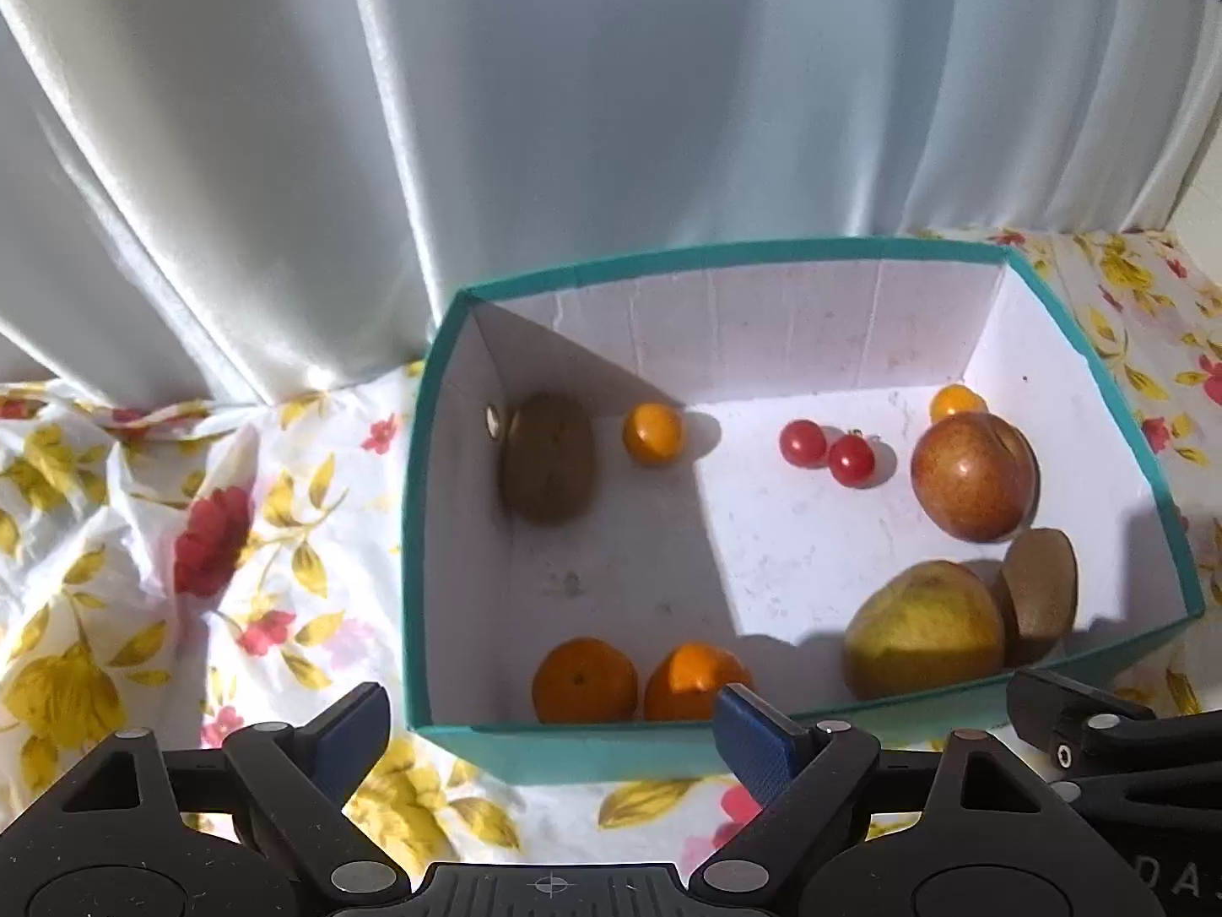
How wide is the kiwi at <548, 474>, so I know how far to open the claw (centimetres)? -> 4.7
Could you estimate how far the box is from the camera (centimetres)? -> 29.7
Find the distance between the large reddish-brown fruit and the camera. (Unit: centimetres) -> 23.9
